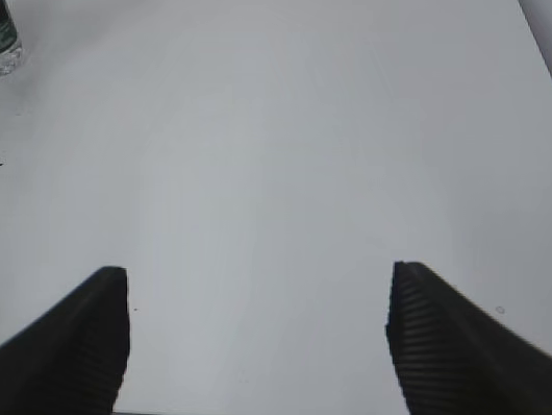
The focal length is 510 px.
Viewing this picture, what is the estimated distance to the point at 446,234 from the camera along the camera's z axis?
1.363ft

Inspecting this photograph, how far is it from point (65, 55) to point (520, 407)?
1.723 ft

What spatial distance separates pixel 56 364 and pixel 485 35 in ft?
1.95

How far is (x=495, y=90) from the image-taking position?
51.9 cm

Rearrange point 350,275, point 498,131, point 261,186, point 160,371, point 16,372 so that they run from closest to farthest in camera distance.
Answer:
point 16,372
point 160,371
point 350,275
point 261,186
point 498,131

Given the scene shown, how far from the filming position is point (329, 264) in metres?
0.39

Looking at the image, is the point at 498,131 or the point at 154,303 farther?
the point at 498,131

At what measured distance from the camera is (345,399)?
13.23 inches

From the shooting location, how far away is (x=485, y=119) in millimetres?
494

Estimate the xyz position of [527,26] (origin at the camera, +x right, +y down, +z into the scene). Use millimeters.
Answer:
(285, -205, 586)

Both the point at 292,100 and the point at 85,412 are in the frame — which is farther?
the point at 292,100

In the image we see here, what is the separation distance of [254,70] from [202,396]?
316 mm

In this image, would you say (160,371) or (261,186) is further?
(261,186)

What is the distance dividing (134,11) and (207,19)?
79mm

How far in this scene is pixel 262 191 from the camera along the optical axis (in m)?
0.43

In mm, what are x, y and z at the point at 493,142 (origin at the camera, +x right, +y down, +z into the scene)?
(201, -60, 477)

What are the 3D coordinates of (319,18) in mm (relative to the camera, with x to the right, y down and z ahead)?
(48, -210, 566)

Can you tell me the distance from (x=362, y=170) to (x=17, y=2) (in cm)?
41.1

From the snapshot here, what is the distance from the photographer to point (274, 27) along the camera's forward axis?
55.2cm

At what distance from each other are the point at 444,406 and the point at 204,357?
27.0 centimetres

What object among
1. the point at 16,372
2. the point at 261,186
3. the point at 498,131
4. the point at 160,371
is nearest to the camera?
the point at 16,372

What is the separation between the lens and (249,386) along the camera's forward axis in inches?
13.25

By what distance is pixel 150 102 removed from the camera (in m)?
0.47
